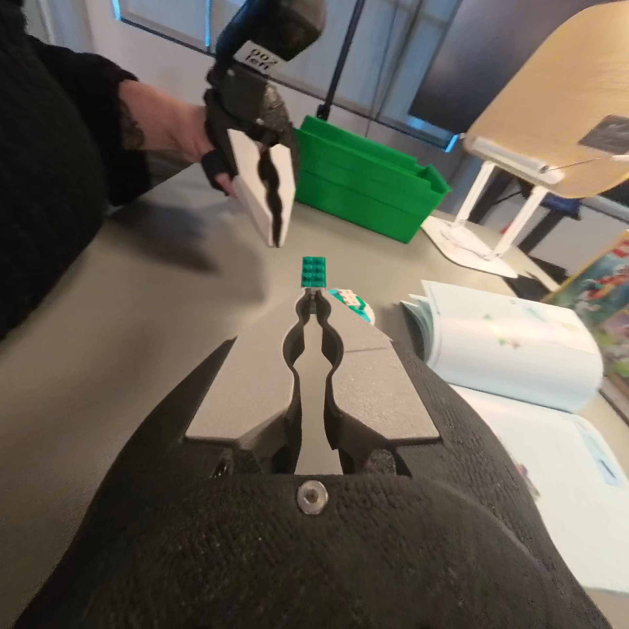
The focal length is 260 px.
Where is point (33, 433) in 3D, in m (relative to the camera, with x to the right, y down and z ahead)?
(-0.140, 0.059, 0.131)

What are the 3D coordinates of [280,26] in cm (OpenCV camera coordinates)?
(-2.5, -20.7, 18.9)

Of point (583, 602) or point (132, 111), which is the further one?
point (132, 111)

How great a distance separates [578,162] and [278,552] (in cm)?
54.6

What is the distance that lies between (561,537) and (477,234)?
65.5 centimetres

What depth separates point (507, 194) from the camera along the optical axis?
1577 mm

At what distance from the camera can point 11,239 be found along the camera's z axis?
0.489 feet

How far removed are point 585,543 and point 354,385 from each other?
0.758 feet

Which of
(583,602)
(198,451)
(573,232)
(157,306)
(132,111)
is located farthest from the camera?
(573,232)

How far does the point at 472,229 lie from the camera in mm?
682

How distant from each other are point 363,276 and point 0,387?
0.318m

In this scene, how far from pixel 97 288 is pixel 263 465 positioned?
0.214 meters

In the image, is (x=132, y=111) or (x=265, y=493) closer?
(x=265, y=493)

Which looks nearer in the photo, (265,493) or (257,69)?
(265,493)

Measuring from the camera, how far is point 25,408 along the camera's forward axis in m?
0.138

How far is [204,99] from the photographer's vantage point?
0.720ft

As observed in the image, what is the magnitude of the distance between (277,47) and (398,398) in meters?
0.276

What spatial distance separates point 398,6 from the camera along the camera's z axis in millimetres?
2007

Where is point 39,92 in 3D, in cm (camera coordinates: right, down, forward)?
(-17.0, -13.7, 16.3)

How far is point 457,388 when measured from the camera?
242 millimetres

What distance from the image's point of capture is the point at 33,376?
149 mm

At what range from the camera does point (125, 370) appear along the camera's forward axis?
0.549 ft

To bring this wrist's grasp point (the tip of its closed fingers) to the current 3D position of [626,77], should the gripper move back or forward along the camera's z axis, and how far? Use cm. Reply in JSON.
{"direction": "forward", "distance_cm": 20.1}

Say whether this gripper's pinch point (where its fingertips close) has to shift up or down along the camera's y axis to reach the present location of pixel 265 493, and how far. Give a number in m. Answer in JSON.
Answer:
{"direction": "down", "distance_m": 0.048}

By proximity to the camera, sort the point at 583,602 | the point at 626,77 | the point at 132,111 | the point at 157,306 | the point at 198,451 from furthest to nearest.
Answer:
the point at 626,77 → the point at 132,111 → the point at 157,306 → the point at 198,451 → the point at 583,602

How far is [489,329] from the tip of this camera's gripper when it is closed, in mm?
193

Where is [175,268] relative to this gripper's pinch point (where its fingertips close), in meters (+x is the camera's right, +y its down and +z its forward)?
(-0.130, -0.030, 0.094)
